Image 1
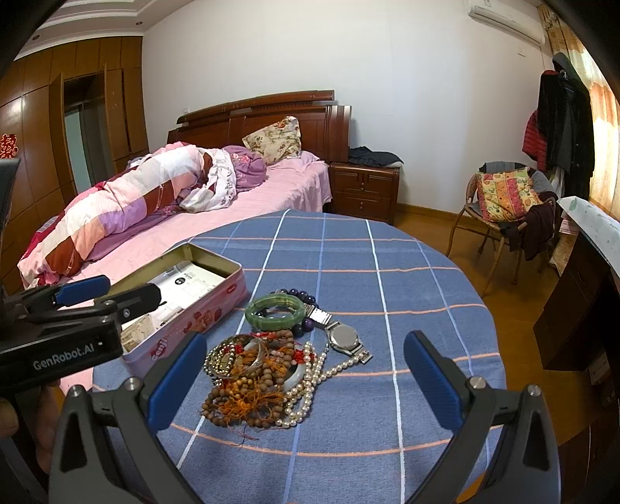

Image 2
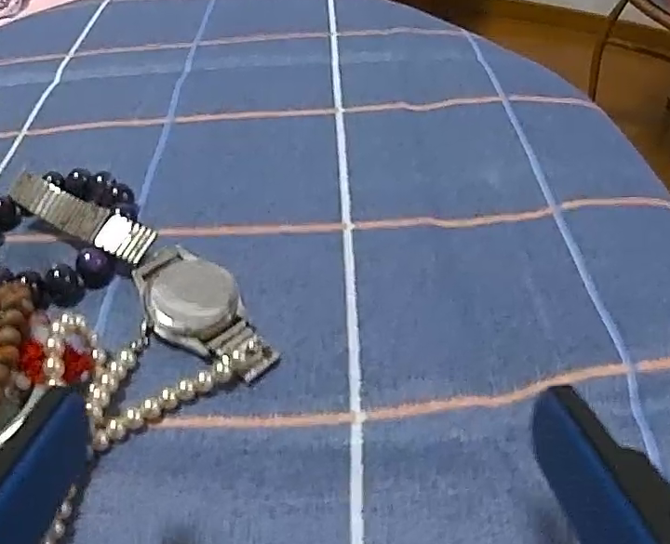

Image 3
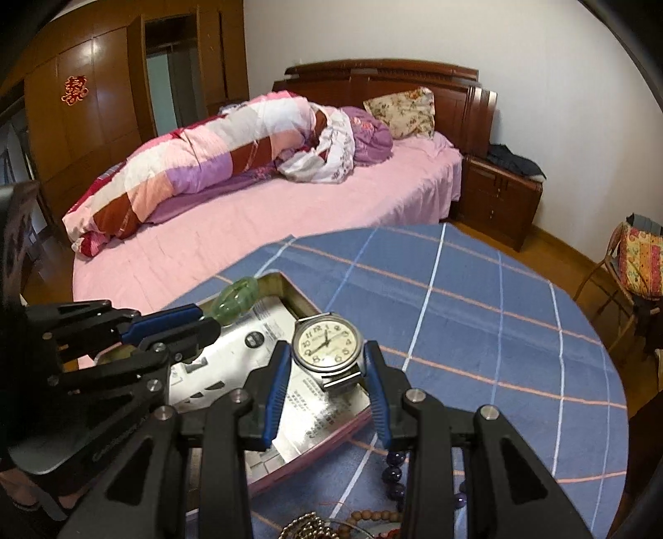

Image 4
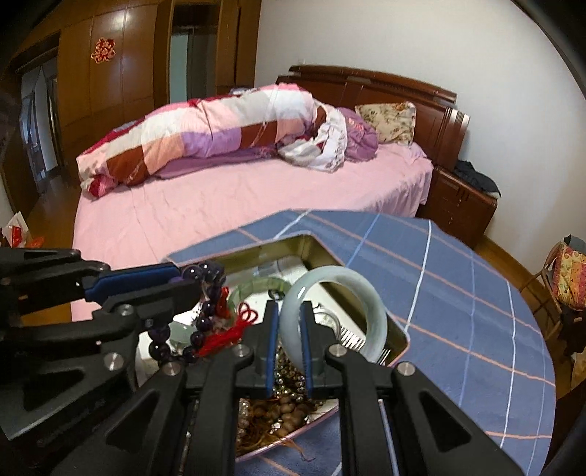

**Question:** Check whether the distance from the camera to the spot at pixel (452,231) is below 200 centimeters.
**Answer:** yep

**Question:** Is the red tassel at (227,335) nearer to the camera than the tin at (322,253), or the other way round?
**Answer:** the red tassel

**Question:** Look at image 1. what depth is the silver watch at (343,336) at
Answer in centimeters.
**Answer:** about 25.7 centimeters

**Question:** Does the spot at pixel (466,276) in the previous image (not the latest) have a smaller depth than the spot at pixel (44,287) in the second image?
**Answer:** nope

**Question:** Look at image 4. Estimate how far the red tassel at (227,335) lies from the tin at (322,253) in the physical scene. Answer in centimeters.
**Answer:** about 12.1 centimeters

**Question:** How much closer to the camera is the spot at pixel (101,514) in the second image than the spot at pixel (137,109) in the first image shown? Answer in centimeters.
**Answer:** 192.0 centimeters

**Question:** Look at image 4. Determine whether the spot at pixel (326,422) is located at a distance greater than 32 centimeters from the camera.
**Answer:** nope

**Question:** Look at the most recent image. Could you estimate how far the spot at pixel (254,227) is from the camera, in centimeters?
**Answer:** about 28.9 centimeters

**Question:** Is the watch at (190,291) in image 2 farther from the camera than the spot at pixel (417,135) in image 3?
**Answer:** nope

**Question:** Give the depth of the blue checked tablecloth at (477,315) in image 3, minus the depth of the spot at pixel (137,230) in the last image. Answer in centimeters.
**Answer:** -26.6 centimeters

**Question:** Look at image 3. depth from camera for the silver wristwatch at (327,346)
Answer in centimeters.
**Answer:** about 11.6 centimeters

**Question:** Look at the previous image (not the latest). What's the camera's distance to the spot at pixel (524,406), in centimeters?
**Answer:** about 15.7 centimeters

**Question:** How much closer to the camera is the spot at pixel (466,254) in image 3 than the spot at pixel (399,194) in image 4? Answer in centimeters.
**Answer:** 61.4 centimeters

